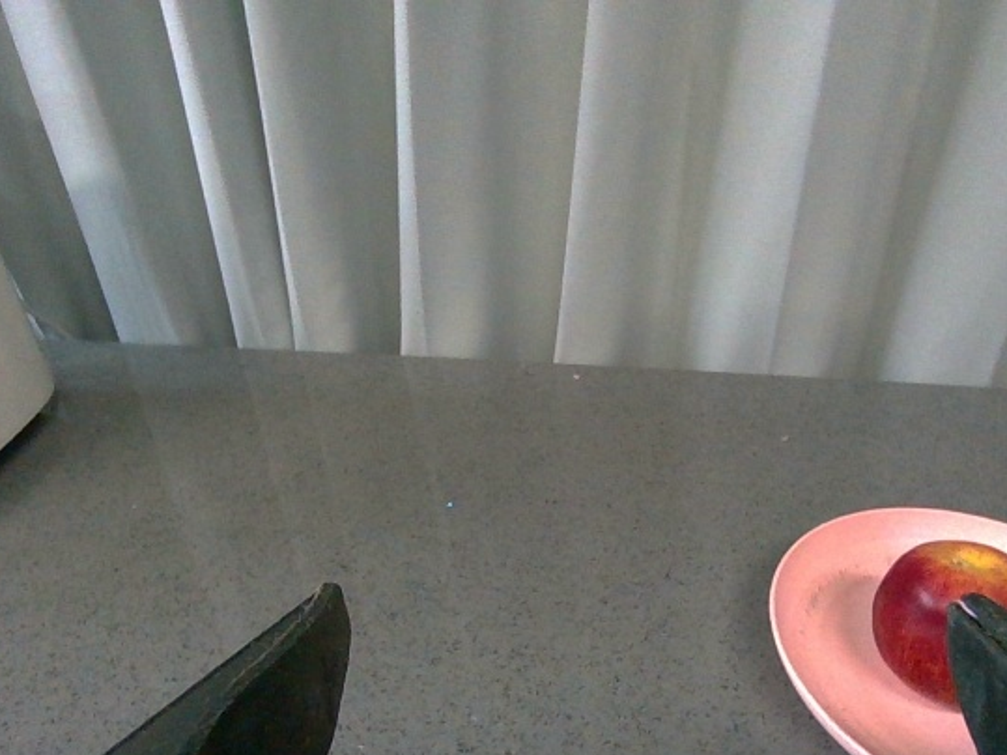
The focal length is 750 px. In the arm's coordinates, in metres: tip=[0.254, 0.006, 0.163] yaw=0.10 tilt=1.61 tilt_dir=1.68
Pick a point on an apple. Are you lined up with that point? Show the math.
Apple: at (944, 570)
Where the gripper would land if lowered vertically: below the image
Gap right in the image ≈ 0.176 m
Gap up in the image ≈ 0.216 m
Image right, in the arm's axes = (cos(yaw), sin(yaw)) = (cos(0.10), sin(0.10)) = (0.995, 0.100)
Image up, in the arm's axes = (-sin(yaw), cos(yaw)) = (-0.100, 0.995)
Move = gap right * image right + gap up * image up = 0.176 * (0.995, 0.100) + 0.216 * (-0.100, 0.995) = (0.154, 0.233) m
New position = tip + move = (0.254, 0.006) + (0.154, 0.233) = (0.408, 0.239) m
Length of the move = sqrt(0.154^2 + 0.233^2) = 0.279 m
Lined up (within 0.02 m)? 0.279 >= 0.02, so no
